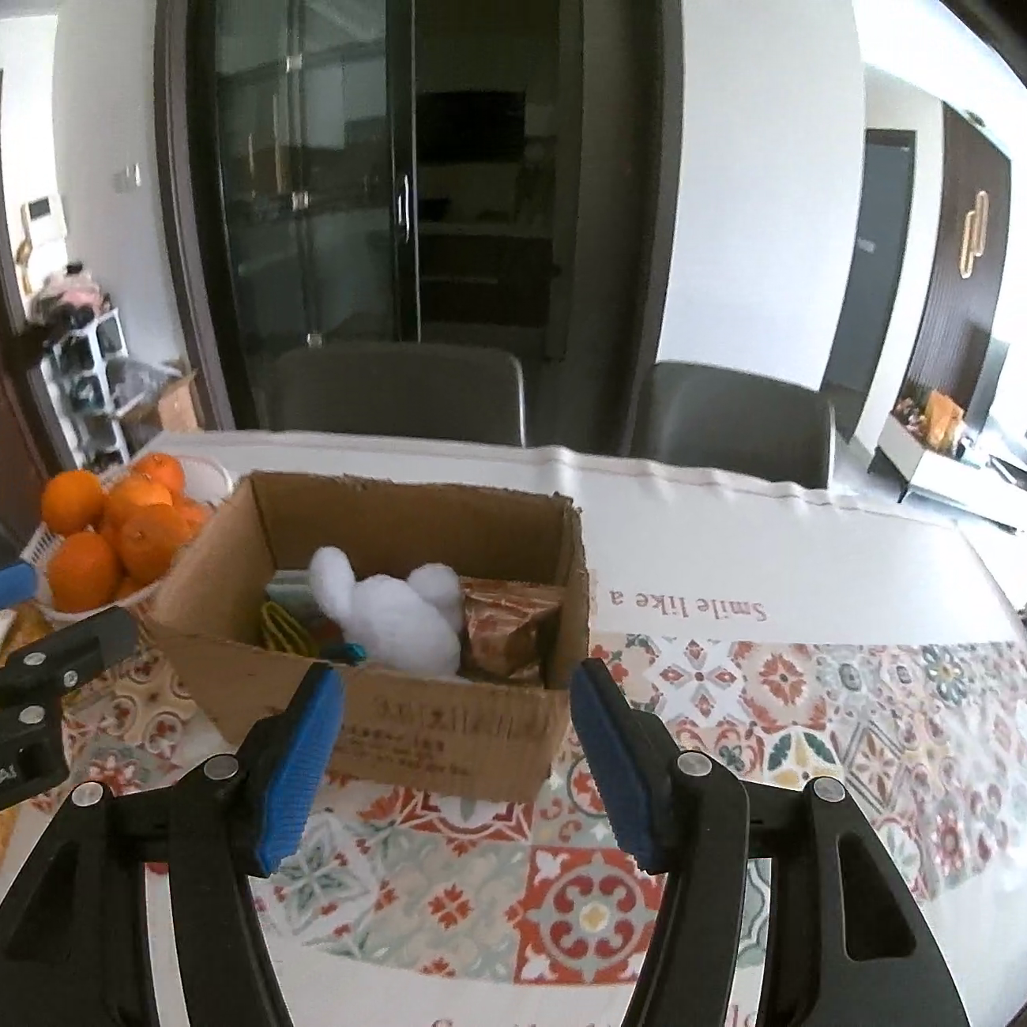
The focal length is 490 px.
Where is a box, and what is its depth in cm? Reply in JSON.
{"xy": [467, 739], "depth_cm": 23.0}
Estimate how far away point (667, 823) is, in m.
0.070
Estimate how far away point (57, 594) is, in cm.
31.4
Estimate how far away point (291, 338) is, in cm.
152.1
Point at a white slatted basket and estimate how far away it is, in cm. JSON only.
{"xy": [208, 483], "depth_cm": 49.1}
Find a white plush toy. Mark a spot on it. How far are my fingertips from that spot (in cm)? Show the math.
Where the fingertips would meet: pixel (458, 678), depth ≈ 12.9 cm
White plush toy: pixel (405, 626), depth ≈ 29.1 cm
Forward = object depth − fingertip depth = 29.1 − 12.9 = 16.2 cm
Right of the fingertips ≈ -3.1 cm
Down from the fingertips ≈ 1.3 cm
Distance = √(forward² + right² + down²) = √(16.2² + (-3.1)² + 1.3²) = 16.5 cm
